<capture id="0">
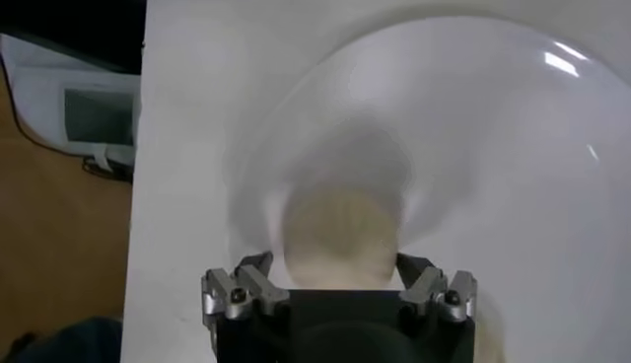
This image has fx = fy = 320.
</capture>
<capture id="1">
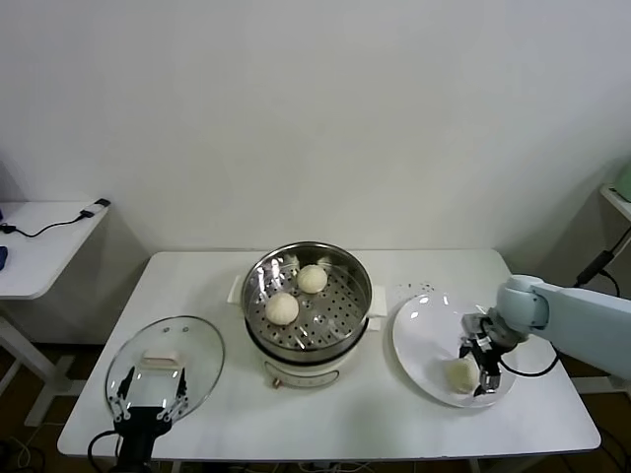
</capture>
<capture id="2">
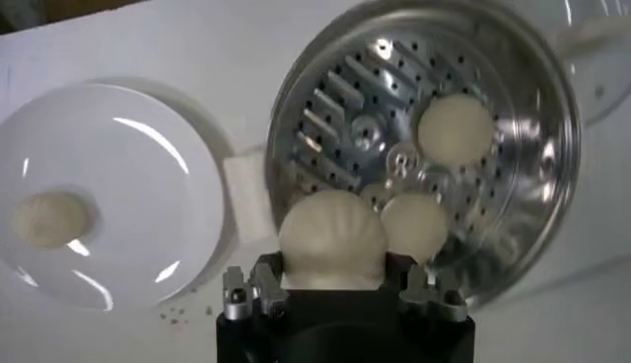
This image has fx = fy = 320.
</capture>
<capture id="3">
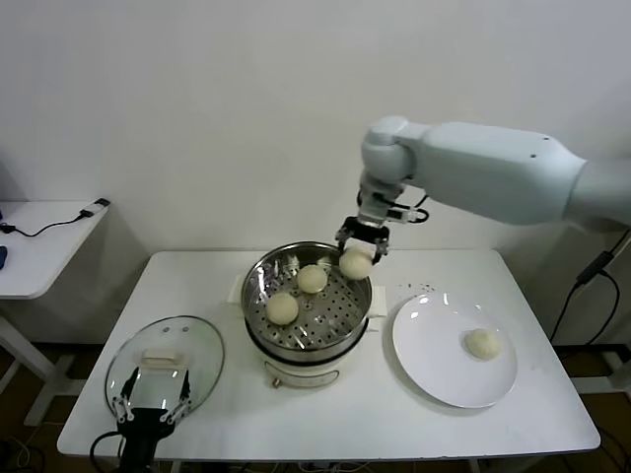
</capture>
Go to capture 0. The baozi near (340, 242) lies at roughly 25.0cm from the camera.
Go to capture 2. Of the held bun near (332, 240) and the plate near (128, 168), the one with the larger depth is the plate.
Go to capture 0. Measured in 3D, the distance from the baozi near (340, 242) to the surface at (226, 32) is 18.4cm.
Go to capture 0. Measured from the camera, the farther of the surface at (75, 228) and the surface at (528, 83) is the surface at (75, 228).
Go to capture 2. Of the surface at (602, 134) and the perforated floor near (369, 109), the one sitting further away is the surface at (602, 134).
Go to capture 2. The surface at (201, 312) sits 50.7cm from the camera.
